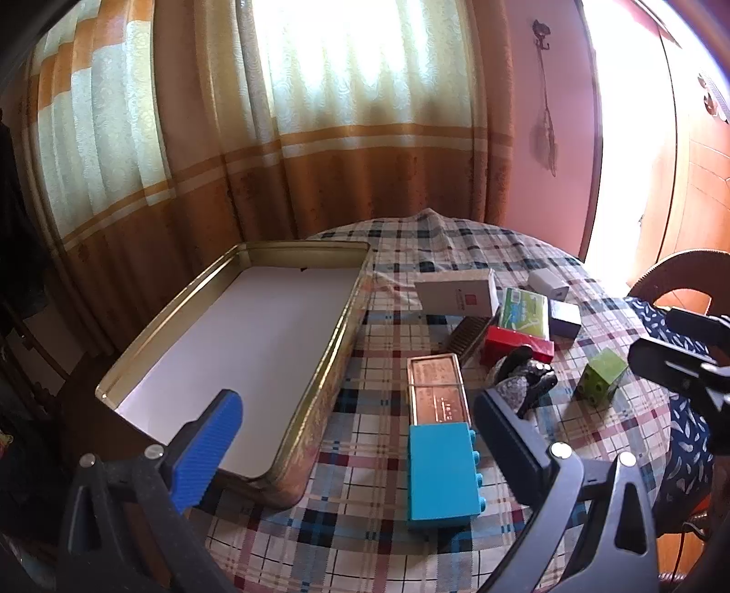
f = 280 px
Where in the image can you see the copper box?
Answer: (437,392)
Work out which of the spot at (345,519) and the spot at (217,281) is closer to the camera.
Answer: the spot at (345,519)
Of the spot at (395,290) and the teal brick, which lies nearer to the camera?
Answer: the teal brick
Assess if the spot at (242,369) is at a larger distance from the camera than the spot at (539,121). (Y/N)
Answer: N
Is a white box in the frame? (Y/N)
Answer: Y
